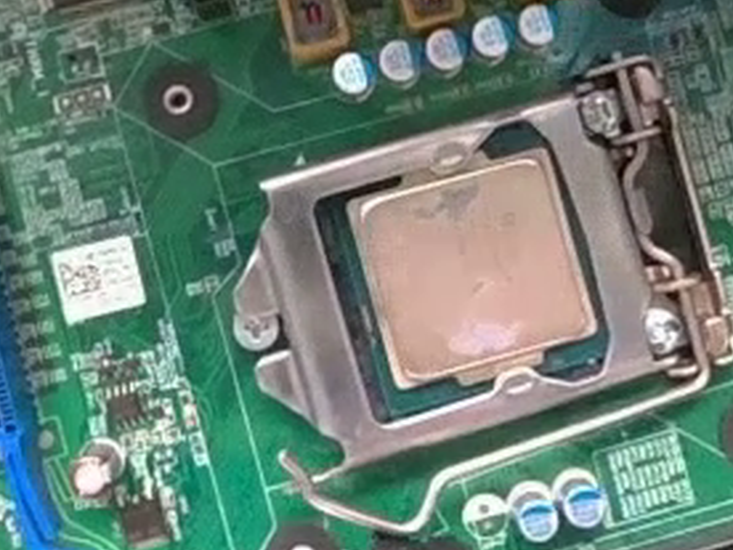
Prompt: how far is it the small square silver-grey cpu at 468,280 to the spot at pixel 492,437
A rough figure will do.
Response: ~3 cm

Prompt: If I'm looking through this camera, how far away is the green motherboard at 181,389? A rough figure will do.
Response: ~17 cm

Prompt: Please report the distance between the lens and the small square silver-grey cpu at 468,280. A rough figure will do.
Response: ~16 cm

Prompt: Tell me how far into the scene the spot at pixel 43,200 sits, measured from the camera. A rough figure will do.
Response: ~16 cm

